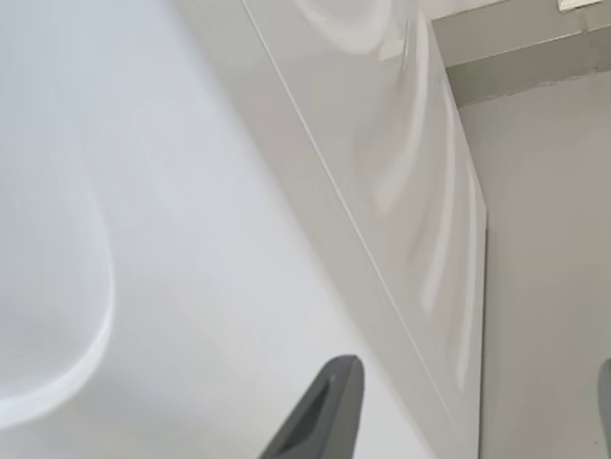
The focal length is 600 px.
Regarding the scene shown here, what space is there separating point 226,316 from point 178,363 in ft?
0.181

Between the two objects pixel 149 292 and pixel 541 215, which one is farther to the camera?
pixel 541 215

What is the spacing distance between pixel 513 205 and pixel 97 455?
1.694ft

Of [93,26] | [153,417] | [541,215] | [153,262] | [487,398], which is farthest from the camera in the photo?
[541,215]

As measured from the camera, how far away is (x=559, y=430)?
0.473 metres

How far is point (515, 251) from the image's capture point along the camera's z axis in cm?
65.6

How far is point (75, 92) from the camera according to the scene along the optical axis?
0.264 metres

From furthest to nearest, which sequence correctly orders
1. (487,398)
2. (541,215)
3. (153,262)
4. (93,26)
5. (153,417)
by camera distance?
(541,215), (487,398), (153,417), (153,262), (93,26)

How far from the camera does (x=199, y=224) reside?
29.1 centimetres

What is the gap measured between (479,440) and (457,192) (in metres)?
0.237

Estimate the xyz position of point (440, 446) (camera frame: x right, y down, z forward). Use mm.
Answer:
(92, 152, 401)

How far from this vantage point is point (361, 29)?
408 mm

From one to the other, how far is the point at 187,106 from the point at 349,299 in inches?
4.87

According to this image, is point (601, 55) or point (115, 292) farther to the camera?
point (601, 55)

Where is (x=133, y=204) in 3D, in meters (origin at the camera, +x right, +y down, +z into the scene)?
(-0.074, -0.010, 0.293)

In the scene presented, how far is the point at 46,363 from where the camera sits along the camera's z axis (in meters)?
0.403

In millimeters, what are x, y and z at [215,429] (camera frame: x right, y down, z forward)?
(-57, 128, 401)

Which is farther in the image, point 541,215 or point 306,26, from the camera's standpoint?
point 541,215

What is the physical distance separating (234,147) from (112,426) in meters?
0.246

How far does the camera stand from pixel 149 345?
0.356 meters

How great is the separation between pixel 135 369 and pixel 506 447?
1.017 ft

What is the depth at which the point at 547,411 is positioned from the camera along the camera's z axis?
493 millimetres

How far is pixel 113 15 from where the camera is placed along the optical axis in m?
0.239
